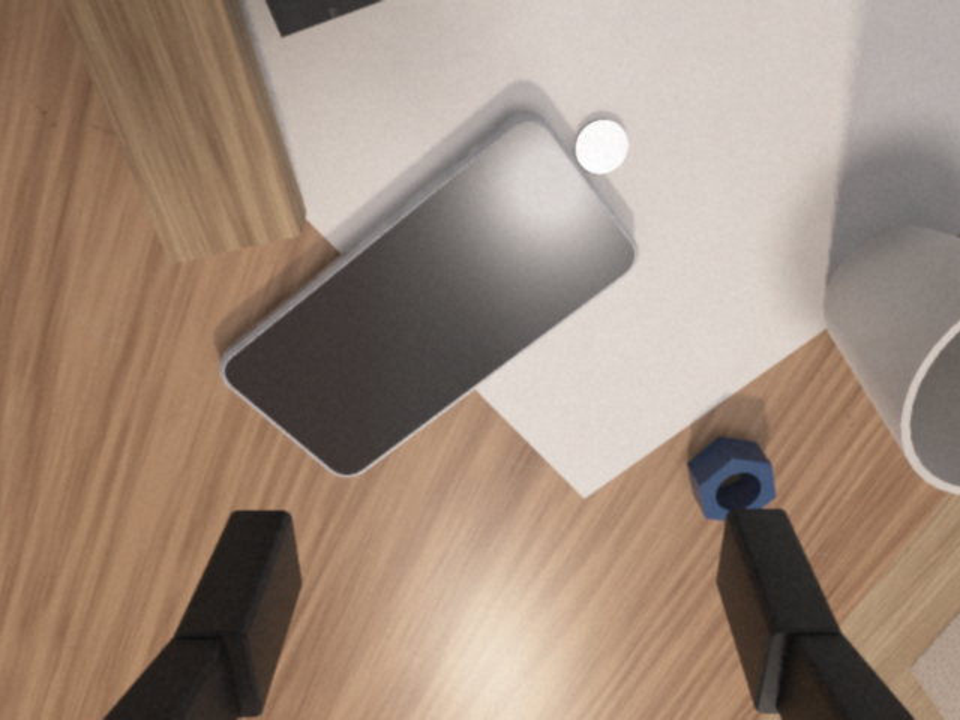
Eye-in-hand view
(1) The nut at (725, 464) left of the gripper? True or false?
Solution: false
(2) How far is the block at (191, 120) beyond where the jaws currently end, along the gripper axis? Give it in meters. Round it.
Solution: roughly 0.13 meters
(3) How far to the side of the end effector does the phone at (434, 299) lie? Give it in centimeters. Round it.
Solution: left: 3 centimeters
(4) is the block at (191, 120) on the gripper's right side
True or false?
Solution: false
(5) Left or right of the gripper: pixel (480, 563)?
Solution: left
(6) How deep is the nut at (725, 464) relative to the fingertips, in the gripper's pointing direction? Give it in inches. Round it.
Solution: roughly 6 inches
